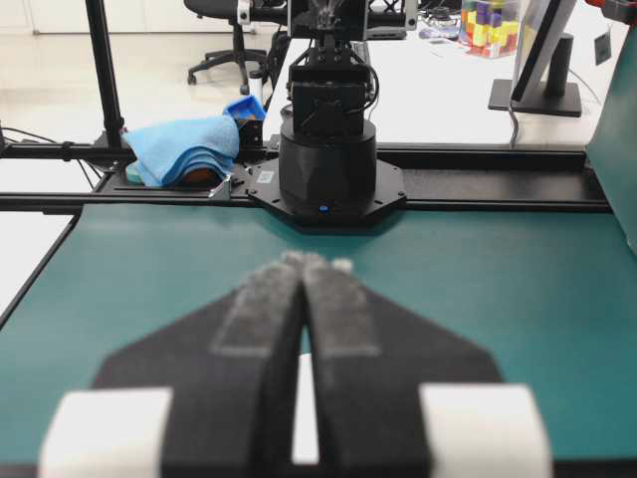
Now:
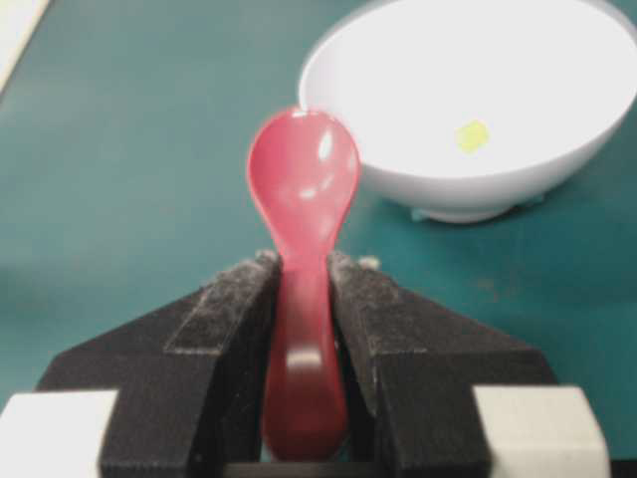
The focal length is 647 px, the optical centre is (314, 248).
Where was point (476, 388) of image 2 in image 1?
on the gripper
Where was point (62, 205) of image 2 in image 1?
[16, 440]
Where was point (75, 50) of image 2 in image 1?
[61, 285]
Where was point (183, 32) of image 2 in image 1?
[153, 291]
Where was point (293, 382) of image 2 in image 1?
out of view
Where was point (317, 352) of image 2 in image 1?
out of view
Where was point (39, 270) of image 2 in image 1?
out of view
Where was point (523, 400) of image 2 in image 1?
on the gripper
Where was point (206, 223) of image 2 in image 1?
out of view
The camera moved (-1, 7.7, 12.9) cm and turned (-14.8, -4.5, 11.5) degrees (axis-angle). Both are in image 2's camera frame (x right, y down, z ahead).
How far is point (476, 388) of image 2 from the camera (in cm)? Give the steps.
Match in image 1: it moves with the camera, so can't triangulate
Depth ≈ 7.9 cm
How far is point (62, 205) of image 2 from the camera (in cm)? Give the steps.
Match in image 1: (16, 440)
Lens distortion: small
Without the rotation = (16, 440) rotated by (14.8, 4.5, -11.5) degrees = (113, 311)
Parallax in y = 311 - 205 = 106 px
Pixels from centre = 311 - 248 = 63 px
Depth = (focal length · move down - pixels from centre · move ahead) / parallax = (647 · 7.7 - 63 · 12.9) / 106 = (4981.9 - 812.7) / 106 = 4169.2 / 106 = 39.3 cm
